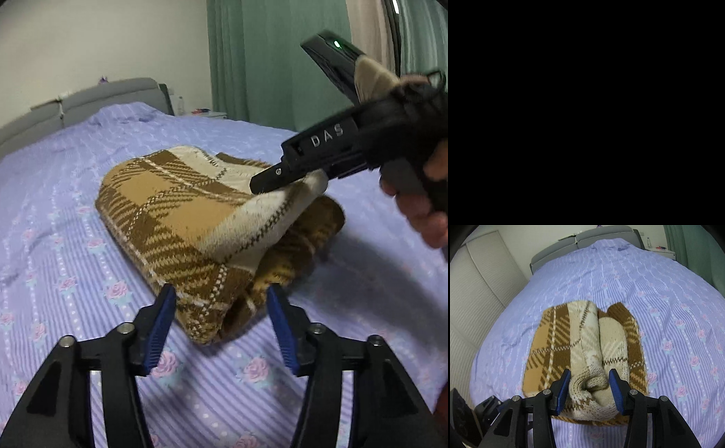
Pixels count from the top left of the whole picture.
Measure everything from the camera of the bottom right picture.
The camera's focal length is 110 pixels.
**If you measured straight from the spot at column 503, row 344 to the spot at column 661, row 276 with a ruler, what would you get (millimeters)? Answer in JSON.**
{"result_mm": 692}

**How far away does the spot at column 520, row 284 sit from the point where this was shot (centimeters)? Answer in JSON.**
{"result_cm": 169.6}

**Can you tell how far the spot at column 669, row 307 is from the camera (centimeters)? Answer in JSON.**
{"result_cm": 19.5}

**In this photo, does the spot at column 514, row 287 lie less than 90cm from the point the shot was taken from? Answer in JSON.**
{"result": false}

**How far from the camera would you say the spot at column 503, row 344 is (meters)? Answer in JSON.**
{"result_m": 0.360}

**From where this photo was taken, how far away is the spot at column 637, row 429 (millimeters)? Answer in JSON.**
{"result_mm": 36}

